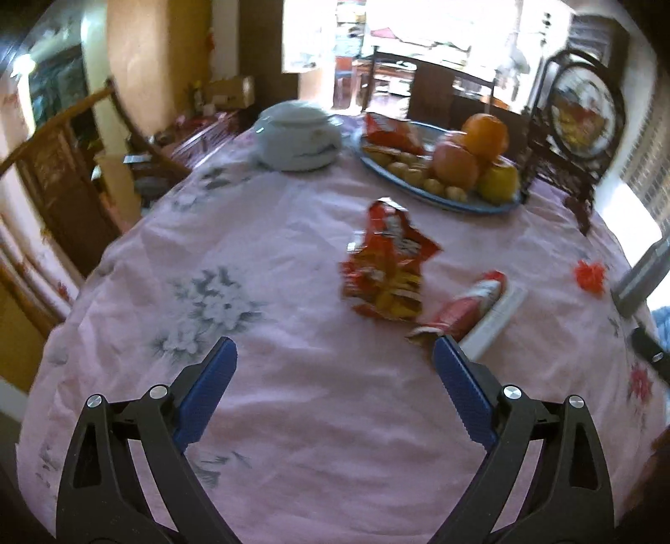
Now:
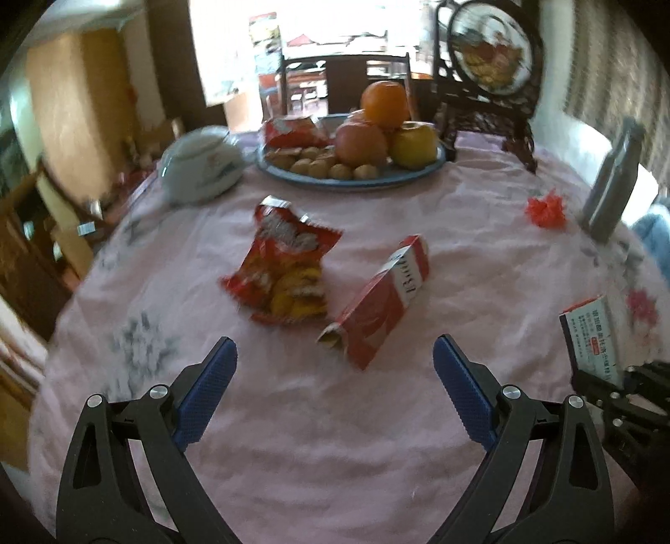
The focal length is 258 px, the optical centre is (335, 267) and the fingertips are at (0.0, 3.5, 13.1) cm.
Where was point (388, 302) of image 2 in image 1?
[471, 322]
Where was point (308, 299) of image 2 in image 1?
[408, 302]
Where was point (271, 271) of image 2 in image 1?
[386, 269]
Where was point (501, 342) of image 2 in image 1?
[535, 375]
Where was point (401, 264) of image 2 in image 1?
[490, 295]
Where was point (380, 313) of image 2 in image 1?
[462, 330]
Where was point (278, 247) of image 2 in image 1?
[393, 249]
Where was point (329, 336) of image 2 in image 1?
[418, 337]
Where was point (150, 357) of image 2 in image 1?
[228, 315]
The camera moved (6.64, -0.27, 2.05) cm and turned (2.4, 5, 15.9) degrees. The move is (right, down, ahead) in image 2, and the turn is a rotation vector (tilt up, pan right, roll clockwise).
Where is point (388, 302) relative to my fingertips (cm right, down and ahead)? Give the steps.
In image 1: (471, 322)
Lens distortion: too large to triangulate
Estimated depth ≈ 17.9 cm
Right of the camera = (x - centre x) * depth / focal length = (388 - 335) * 17.9 / 258 = 3.7 cm
Down from the camera = (y - centre y) * depth / focal length = (302 - 267) * 17.9 / 258 = 2.4 cm
From the fingertips = (right, down, depth) - fingertips = (3.7, 2.4, 17.9) - (0.0, 3.5, 13.1) = (3.7, -1.1, 4.8) cm
Between the fingers? no
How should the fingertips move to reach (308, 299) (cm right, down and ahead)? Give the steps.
In image 1: (408, 302)
Lens distortion: small
Without the rotation = (408, 302) rotated by (-2.4, -5, -15.9) degrees = (393, 294)
Shift in x = 393 - 308 = 85 px
Pixels from centre = 393 - 335 = 58 px
Depth = (focal length * move right - pixels from centre * move ahead) / shift = (258 * 6.64 - 58 * 2.05) / 85 = (1713.12 - 118.9) / 85 = 1594.22 / 85 = 18.8 cm
Right of the camera = (x - centre x) * depth / focal length = (308 - 335) * 18.8 / 258 = -2.0 cm
Down from the camera = (y - centre y) * depth / focal length = (299 - 267) * 18.8 / 258 = 2.3 cm
From the fingertips = (right, down, depth) - fingertips = (-2.0, 2.3, 18.8) - (0.0, 3.5, 13.1) = (-2.0, -1.2, 5.7) cm
Between the fingers? no
